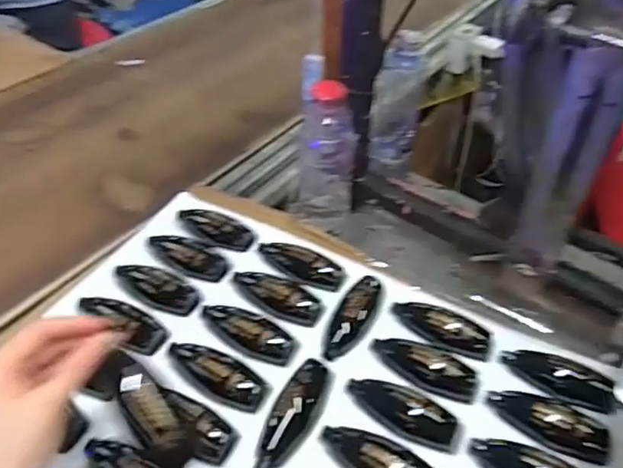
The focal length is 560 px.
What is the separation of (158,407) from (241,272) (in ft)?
0.799

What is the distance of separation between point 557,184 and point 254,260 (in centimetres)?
33.0

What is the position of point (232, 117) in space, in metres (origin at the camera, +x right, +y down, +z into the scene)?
(-0.135, -0.204, 0.963)

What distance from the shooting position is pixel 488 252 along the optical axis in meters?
0.615

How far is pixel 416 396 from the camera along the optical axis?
0.528 m

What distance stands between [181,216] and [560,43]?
1.575ft

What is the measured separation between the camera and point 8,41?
1113mm

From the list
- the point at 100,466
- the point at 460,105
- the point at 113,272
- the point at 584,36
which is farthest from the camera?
the point at 460,105

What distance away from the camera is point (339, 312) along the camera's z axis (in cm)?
58.1

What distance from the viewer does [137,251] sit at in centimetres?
65.9

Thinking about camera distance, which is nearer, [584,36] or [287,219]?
[584,36]

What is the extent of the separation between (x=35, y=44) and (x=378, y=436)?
102.3cm

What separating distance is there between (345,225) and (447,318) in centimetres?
20.9

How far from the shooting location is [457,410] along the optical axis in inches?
20.85

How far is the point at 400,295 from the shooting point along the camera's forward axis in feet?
2.003

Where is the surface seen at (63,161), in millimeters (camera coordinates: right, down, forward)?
(-381, -116, 890)

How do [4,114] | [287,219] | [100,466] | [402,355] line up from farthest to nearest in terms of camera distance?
[4,114]
[287,219]
[402,355]
[100,466]

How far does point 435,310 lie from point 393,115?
0.785 feet

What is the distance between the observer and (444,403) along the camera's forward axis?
0.535 meters

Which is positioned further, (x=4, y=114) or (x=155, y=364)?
(x=4, y=114)

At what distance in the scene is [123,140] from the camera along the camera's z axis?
3.050 ft

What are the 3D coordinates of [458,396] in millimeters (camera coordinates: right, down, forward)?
(139, 149, 542)

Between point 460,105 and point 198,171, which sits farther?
point 460,105
